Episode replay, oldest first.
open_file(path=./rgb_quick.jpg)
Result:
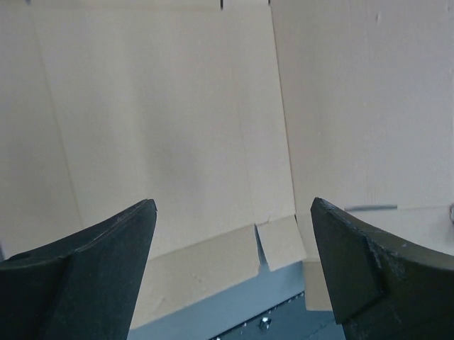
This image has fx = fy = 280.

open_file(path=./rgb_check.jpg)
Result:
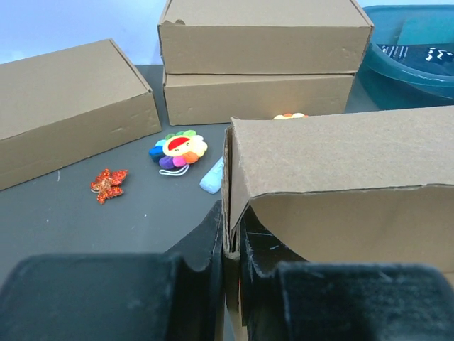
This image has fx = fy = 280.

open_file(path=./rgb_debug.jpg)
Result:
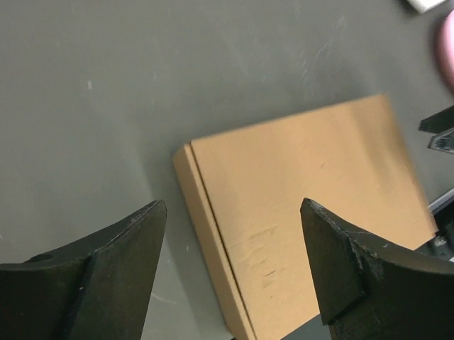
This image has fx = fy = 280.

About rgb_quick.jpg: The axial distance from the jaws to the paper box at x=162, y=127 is 13.7 cm.
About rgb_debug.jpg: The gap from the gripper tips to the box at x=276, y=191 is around 11.2 cm.
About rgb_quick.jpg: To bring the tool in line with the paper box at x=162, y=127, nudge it left.
